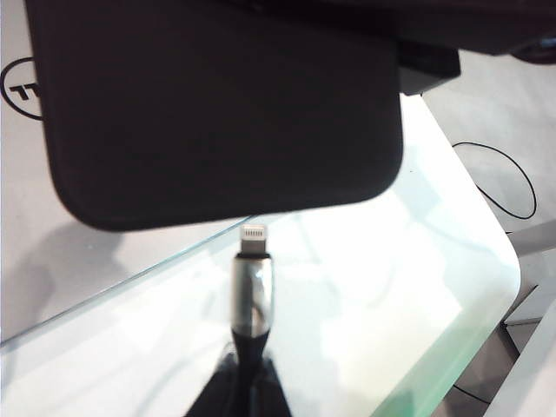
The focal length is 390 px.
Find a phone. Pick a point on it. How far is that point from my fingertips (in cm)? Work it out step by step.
Where the fingertips would meet: pixel (246, 367), depth ≈ 9.5 cm
Phone: pixel (226, 114), depth ≈ 8.3 cm
Ahead = object depth - fingertip depth = 8.3 - 9.5 = -1.2 cm
Right of the fingertips ≈ -0.3 cm
Down from the fingertips ≈ -5.8 cm
Straight-line distance = √(ahead² + right² + down²) = √((-1.2)² + (-0.3)² + (-5.8)²) = 5.9 cm
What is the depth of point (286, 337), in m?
0.256
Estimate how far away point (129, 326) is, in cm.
21.1
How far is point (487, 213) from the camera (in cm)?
42.3
